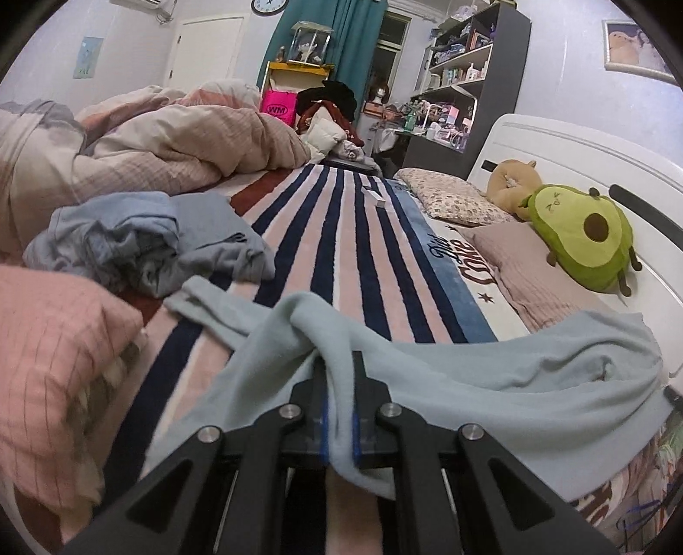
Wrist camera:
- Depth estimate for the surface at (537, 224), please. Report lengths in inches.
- Roughly 24.0 in.
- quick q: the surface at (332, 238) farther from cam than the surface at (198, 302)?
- yes
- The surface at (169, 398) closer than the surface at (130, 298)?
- yes
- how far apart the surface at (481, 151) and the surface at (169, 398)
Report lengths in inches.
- Around 66.0 in.
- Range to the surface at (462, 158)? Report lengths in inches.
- Estimated at 51.9 in.
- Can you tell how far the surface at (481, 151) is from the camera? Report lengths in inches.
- It's roughly 49.7 in from the lens.
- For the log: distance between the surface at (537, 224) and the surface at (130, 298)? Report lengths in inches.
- They're about 36.3 in apart.
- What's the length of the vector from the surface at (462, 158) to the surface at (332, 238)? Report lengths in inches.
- Looks like 48.5 in.
